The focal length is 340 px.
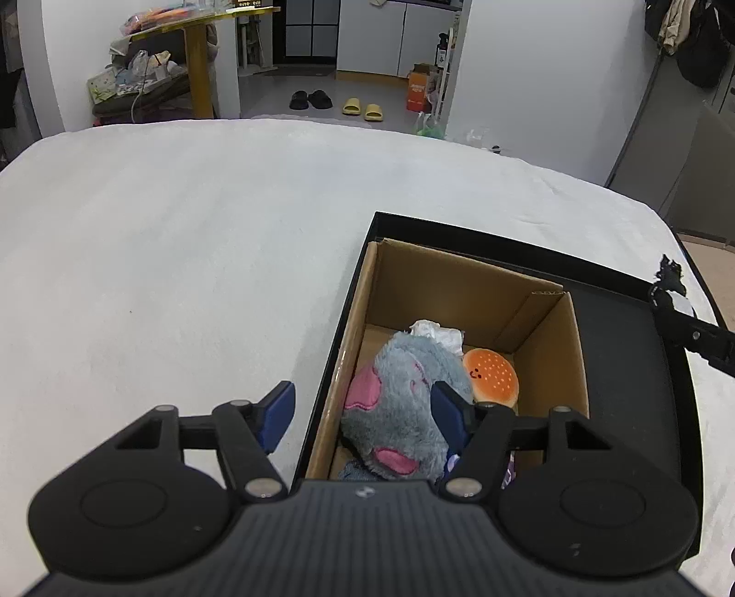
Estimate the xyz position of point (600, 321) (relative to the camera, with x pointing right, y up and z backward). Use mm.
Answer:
(280, -19, -334)

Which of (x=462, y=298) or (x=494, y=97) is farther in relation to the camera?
(x=494, y=97)

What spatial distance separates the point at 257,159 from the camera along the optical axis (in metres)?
0.511

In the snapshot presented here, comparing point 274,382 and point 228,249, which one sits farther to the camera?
point 228,249

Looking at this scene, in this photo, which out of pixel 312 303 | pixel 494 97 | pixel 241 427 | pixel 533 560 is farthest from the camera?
pixel 494 97

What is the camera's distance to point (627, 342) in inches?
12.51

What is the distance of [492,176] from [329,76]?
239.8 centimetres

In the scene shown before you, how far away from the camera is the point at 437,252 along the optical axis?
0.764ft

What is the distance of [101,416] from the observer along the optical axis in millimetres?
228

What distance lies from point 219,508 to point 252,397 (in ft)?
0.738

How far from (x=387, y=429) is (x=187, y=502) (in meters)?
0.144

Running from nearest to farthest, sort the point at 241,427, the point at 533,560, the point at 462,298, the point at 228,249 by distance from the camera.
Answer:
1. the point at 533,560
2. the point at 241,427
3. the point at 462,298
4. the point at 228,249

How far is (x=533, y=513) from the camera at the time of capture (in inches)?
1.89

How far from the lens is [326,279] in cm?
35.3

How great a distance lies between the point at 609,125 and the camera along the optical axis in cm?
115.0

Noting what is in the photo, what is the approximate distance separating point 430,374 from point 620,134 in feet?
5.828

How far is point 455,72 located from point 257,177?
1.235 m

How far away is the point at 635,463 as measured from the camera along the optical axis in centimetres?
5.4

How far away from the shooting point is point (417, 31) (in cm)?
186.5

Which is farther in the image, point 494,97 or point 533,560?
point 494,97

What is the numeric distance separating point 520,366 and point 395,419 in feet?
0.491

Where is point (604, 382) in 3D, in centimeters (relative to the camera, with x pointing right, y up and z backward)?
(25.1, -8.0, -28.6)

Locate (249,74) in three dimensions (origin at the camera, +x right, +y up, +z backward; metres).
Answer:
(-0.975, 1.996, -2.362)
